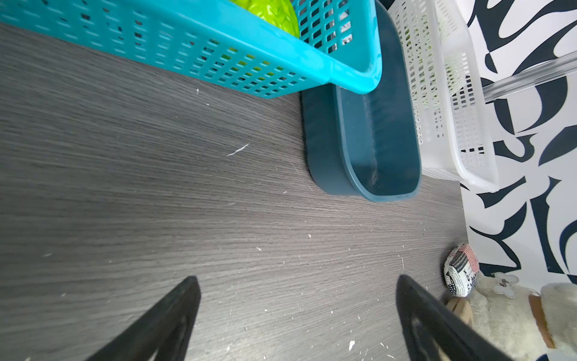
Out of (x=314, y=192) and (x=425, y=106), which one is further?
(x=425, y=106)

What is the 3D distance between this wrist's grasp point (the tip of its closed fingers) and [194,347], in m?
0.105

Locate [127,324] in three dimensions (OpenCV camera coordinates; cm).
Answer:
(-10.1, 8.6, 12.2)

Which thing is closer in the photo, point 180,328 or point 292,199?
point 180,328

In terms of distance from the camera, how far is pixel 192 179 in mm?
157

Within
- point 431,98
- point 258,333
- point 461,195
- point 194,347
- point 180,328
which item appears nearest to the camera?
point 180,328

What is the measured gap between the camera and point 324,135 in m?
0.196

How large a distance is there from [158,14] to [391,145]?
29.6 centimetres

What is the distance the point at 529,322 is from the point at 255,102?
596 millimetres

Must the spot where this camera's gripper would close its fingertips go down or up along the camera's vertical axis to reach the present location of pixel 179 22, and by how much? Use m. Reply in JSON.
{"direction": "up", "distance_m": 0.100}

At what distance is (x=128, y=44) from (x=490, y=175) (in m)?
0.566

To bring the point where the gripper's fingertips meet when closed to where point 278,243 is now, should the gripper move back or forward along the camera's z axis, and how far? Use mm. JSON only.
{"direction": "forward", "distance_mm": 100}

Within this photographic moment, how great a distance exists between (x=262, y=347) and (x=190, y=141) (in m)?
0.171

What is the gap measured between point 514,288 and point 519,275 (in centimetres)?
18.1

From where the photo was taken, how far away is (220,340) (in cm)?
15.1

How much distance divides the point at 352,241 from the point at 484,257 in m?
0.588

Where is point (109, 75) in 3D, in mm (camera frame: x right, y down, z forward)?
(-124, -62, 136)

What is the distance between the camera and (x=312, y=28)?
0.187 meters

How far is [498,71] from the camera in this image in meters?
0.572

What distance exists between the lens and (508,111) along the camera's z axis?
1.945ft

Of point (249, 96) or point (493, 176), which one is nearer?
point (249, 96)

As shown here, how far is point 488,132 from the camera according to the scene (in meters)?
0.413

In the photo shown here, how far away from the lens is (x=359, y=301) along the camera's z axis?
251 millimetres

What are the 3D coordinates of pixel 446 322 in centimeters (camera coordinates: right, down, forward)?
(5.0, 4.6, 6.6)

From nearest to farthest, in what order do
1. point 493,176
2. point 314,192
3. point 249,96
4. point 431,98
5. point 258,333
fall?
point 258,333
point 249,96
point 314,192
point 431,98
point 493,176

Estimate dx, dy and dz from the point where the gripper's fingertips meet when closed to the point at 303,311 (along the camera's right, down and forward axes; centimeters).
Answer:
(1.0, 7.7, 10.5)

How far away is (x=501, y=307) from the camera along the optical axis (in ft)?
1.309
